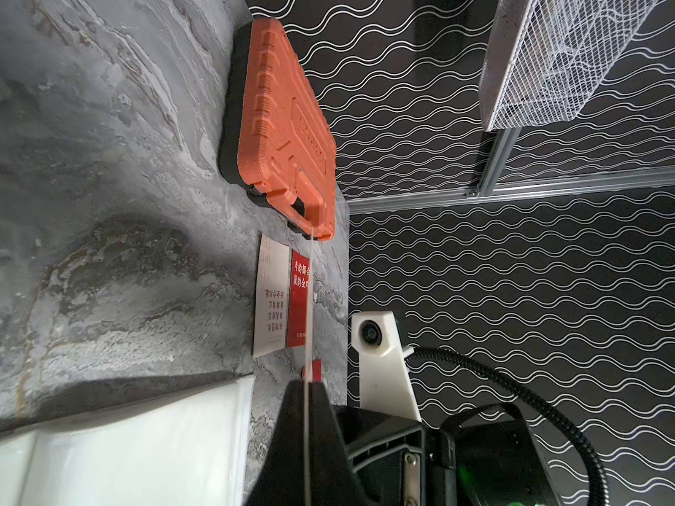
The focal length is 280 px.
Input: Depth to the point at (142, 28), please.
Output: About 19.7 cm.
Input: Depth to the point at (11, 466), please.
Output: About 11.6 cm.
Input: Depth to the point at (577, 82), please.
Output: About 38.5 cm.
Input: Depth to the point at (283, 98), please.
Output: About 31.4 cm.
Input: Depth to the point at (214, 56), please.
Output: About 27.9 cm.
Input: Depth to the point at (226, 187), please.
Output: About 29.6 cm.
